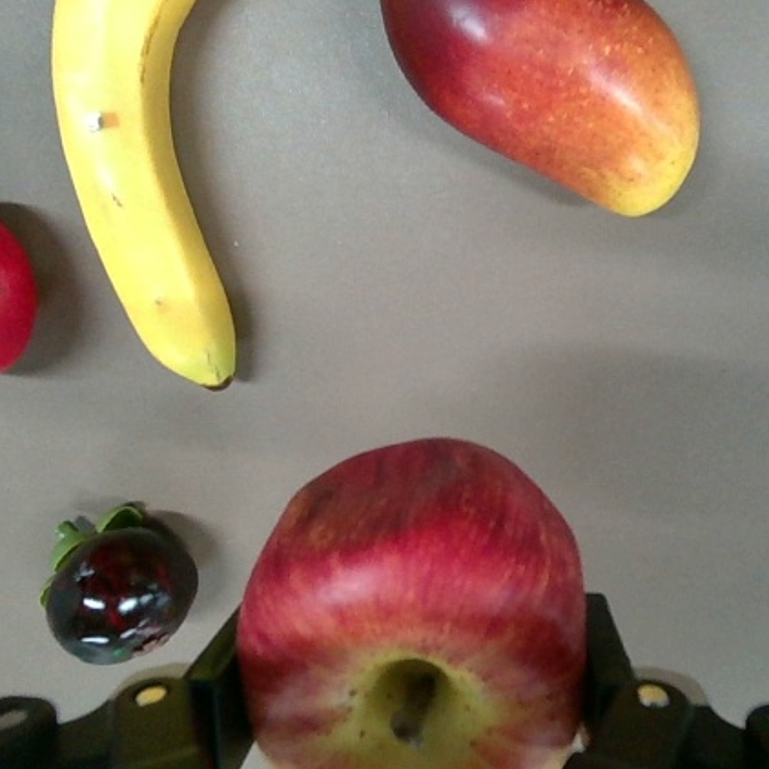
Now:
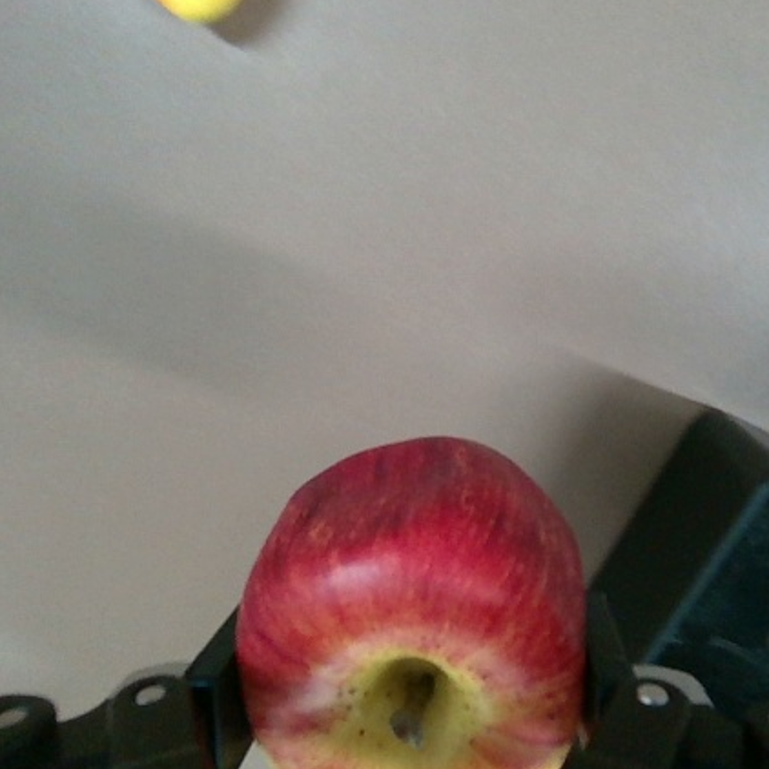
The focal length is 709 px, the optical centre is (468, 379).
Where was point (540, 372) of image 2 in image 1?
out of view
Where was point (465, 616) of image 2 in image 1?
moved
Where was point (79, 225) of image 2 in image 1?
[485, 433]
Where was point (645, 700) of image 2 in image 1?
on the gripper
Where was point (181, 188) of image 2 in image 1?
[595, 373]
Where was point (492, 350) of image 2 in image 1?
out of view
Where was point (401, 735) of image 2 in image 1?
moved
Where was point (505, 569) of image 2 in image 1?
moved
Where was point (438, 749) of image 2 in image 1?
moved
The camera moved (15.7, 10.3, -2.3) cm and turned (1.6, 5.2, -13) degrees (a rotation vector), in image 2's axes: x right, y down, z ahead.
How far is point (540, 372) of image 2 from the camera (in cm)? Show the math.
In image 1: out of view, so can't triangulate
Estimated depth ≈ 34.4 cm
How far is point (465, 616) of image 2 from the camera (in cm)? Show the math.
In image 1: it moved, so can't triangulate
Estimated depth ≈ 11.8 cm
